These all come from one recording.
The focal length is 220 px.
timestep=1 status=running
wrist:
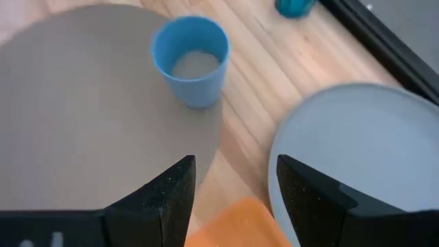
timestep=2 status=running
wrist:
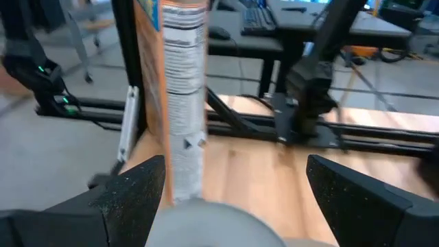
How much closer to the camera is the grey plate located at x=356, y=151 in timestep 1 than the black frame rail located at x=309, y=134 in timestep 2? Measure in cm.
19.1
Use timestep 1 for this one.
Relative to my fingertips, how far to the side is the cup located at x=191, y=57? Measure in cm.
5.2 left
